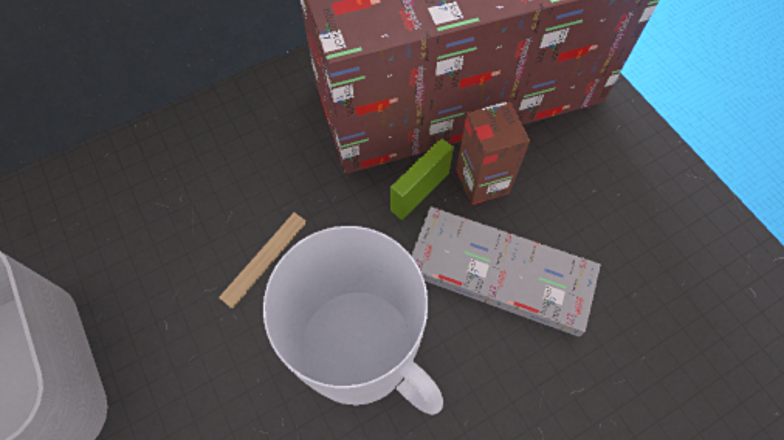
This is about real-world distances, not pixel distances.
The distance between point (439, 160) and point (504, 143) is 6.0 cm.
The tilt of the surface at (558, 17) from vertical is 0 deg.
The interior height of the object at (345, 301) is 11.3 cm.
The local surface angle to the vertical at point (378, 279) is 4 deg.
